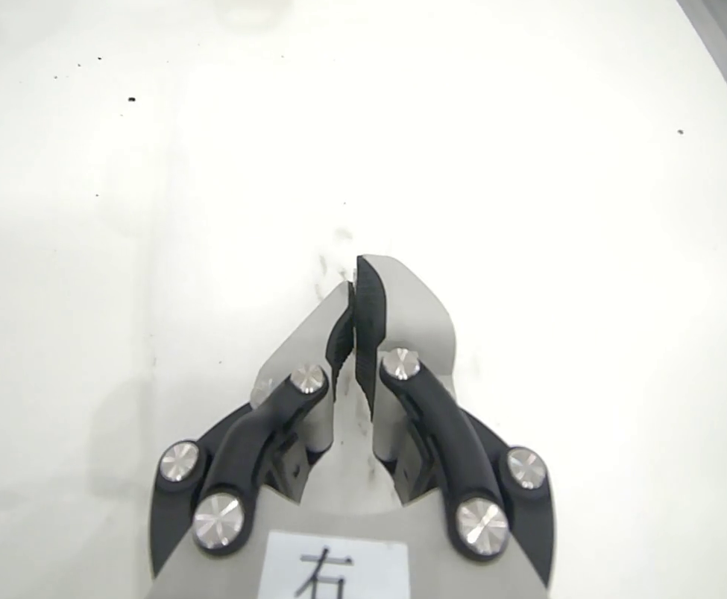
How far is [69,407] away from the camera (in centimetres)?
12.4

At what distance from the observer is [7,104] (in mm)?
146

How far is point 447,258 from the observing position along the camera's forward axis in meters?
0.17

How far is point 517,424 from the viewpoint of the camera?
0.515 ft

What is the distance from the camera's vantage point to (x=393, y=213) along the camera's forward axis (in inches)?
6.69

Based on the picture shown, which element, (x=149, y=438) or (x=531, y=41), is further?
(x=531, y=41)

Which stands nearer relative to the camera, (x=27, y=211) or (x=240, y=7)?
(x=27, y=211)

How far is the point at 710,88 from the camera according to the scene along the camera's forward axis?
0.866 ft

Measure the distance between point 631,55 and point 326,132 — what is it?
0.796 feet

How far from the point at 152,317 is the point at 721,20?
334.2 cm

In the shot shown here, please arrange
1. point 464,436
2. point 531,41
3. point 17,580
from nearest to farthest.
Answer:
point 464,436, point 17,580, point 531,41

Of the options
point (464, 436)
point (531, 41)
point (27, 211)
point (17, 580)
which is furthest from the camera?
point (531, 41)

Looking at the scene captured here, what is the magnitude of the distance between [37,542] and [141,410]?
5.7 centimetres

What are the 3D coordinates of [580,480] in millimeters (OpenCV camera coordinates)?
(94, 78, 157)

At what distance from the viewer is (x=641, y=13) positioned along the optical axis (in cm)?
26.7

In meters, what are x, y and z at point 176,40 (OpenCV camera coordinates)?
(-0.098, -0.138, 0.172)

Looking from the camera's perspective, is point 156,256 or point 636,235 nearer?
point 156,256

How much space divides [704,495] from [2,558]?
11.71 inches

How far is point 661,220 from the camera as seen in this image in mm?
209

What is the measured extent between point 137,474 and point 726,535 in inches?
10.49

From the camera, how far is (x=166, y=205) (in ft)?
0.49

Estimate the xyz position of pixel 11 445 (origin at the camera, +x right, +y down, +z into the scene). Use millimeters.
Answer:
(-129, 55, 117)

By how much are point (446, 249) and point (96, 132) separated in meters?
0.17
